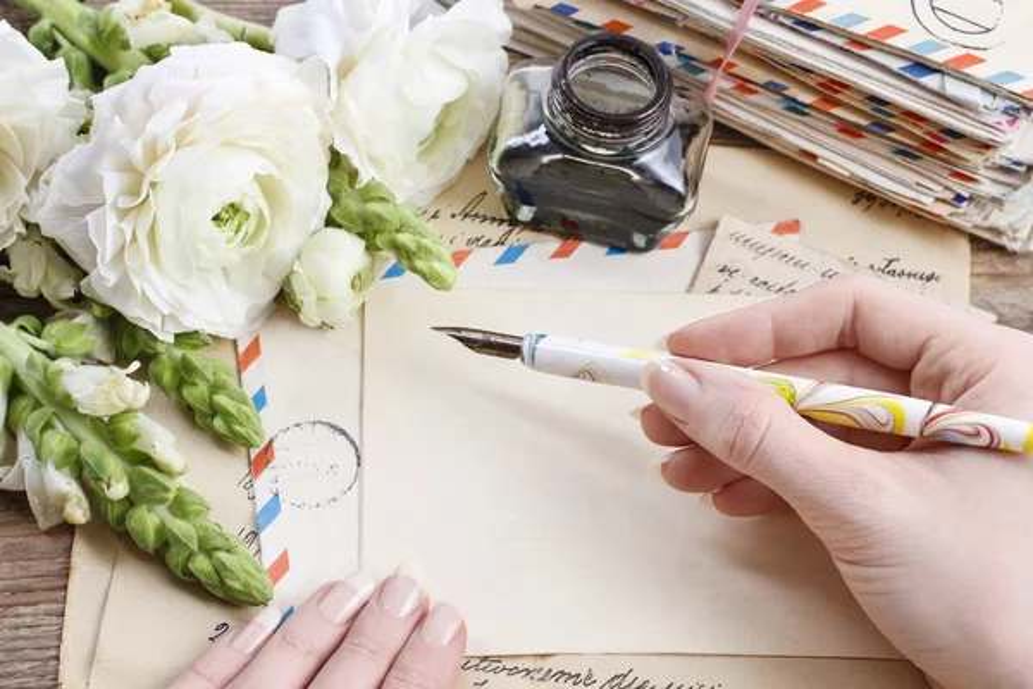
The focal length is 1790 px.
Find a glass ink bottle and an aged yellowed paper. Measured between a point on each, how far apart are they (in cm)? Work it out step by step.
Glass ink bottle: at (600, 143), depth ≈ 47.8 cm
Aged yellowed paper: at (569, 498), depth ≈ 47.8 cm
Offset in the image plane ≈ 9.5 cm
Depth offset = 47.8 − 47.8 = 0.0 cm
Straight-line distance = √(offset in the image plane² + depth offset²) = √(9.5² + 0.0²) = 9.5 cm
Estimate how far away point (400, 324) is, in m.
0.50
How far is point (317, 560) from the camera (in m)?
0.47
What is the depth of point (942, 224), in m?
0.53
